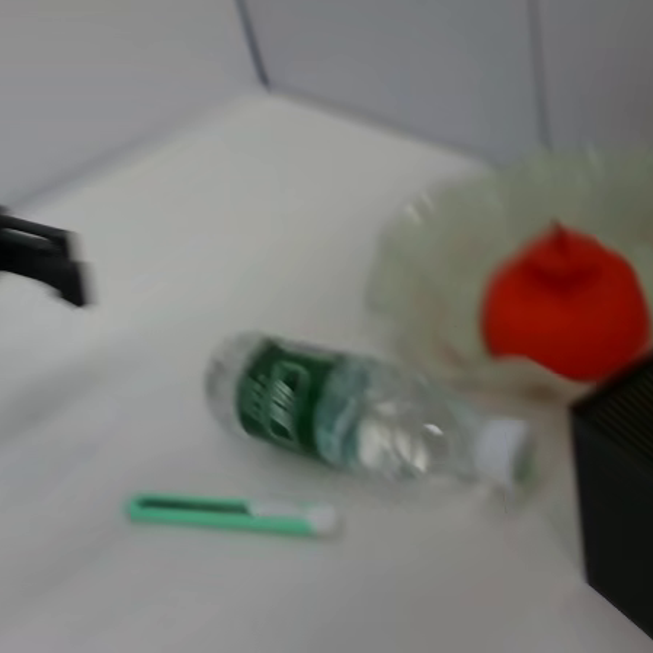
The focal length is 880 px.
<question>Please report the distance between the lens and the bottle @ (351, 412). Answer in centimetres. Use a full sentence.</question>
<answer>The camera's distance to the bottle @ (351, 412) comes out to 44.1 cm.</answer>
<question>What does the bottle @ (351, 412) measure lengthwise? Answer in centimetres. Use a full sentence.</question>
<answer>The longest side of the bottle @ (351, 412) is approximately 18.0 cm.</answer>
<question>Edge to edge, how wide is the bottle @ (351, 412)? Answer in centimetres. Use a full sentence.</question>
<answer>Measured across, the bottle @ (351, 412) comes to 5.7 cm.</answer>
